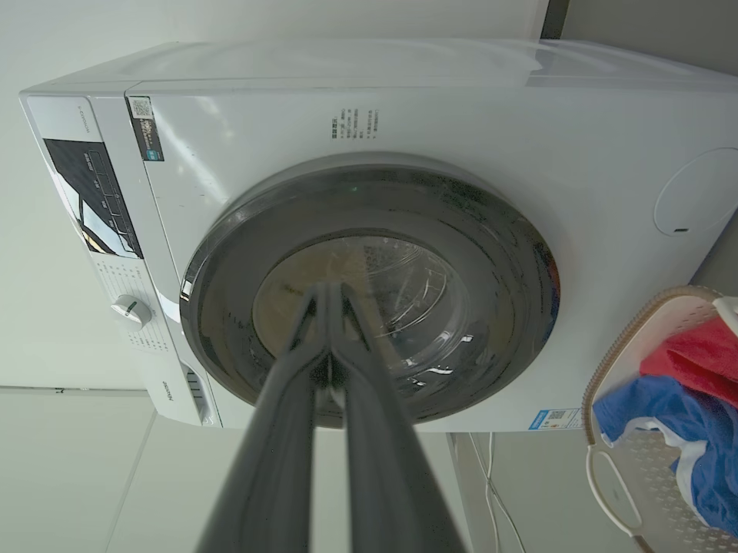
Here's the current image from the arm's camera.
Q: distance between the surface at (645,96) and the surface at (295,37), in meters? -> ~0.698 meters
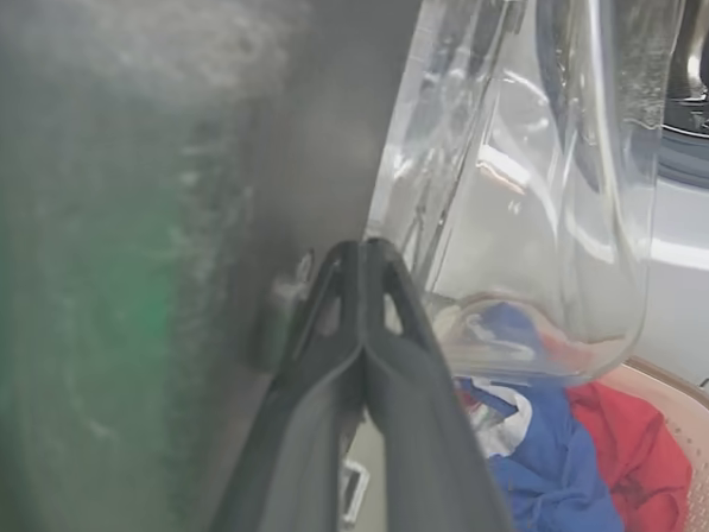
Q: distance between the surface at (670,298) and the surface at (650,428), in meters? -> ~0.137 meters
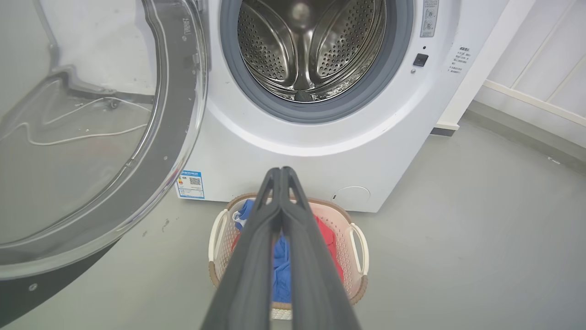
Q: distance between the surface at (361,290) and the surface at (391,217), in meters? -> ~0.414 meters
